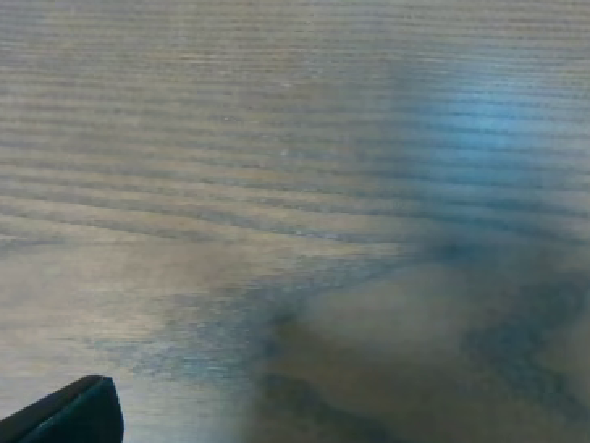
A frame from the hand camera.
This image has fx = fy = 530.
(1) In this image, is pixel 581,99 over 10 cm away from the camera? Return JSON.
Solution: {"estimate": true}
(2) For my depth test, please say which of pixel 574,270 and pixel 325,39 is the farther object. Return JSON.
Solution: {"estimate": "pixel 325,39"}
(3) Give the 3D distance separating pixel 574,270 and pixel 581,99. [centimeters] Return JSON.
Solution: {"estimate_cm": 6.9}
(4) How far apart, point to point, are pixel 325,39 and pixel 573,419? [centimeters] Return JSON.
Solution: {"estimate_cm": 16.5}
(5) Please tell me the depth of pixel 579,319 as seen from the camera. [centimeters] Return JSON.
Solution: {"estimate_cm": 15.8}
(6) Give me the direct distance from pixel 293,275 to pixel 519,306. [centimeters] Return JSON.
Solution: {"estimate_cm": 7.5}
